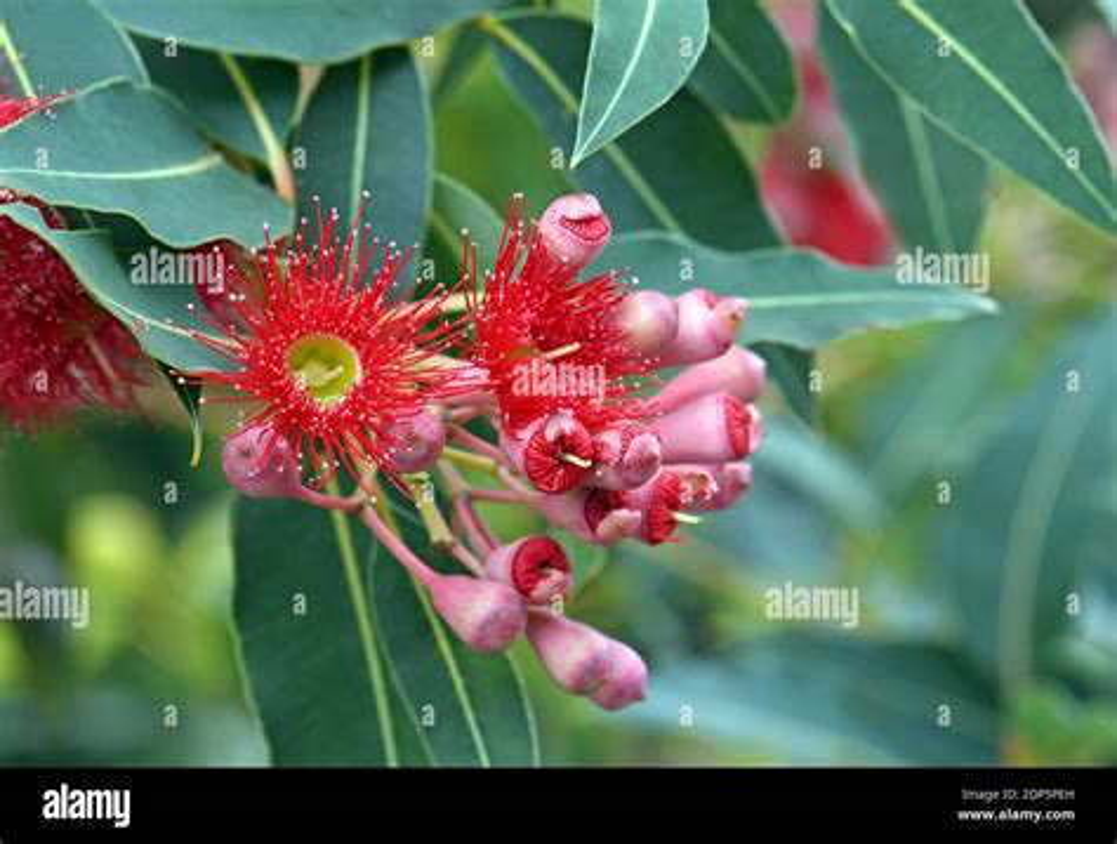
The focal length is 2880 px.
Can you tell if the flower cluster @ (493,413) is more than 80 cm away from the camera?
A: Yes
B: No
B: No
Depth estimate for the drooping leaf @ (792,291), please.
A: 88.3 cm
B: 28.5 cm
C: 50.2 cm
D: 16.2 cm
C: 50.2 cm
i need the depth for the red eucalyptus flower @ (331,347)
A: 44.4 cm
B: 22.6 cm
A: 44.4 cm
How distant is the flower cluster @ (493,413) from the red eucalyptus flower @ (331,347)?
A: 10.5 cm
B: 5.4 cm
C: 20.5 cm
D: 2.8 cm
D: 2.8 cm
What's the distance from my viewpoint to the pink gum nut @ (715,380)?
A: 46.2 cm
B: 25.0 cm
C: 7.3 cm
D: 13.6 cm
A: 46.2 cm
Tell me if the point at (387,27) is beyond 120 cm from the camera.
A: Yes
B: No
B: No
Work out which of the point at (972,604) and the point at (276,265) is closer to the camera.
A: the point at (276,265)
B: the point at (972,604)
A: the point at (276,265)
Distance between the drooping leaf @ (792,291) and the pink gum nut @ (715,380) please
A: 4.6 cm
B: 3.0 cm
C: 7.0 cm
D: 10.8 cm
A: 4.6 cm
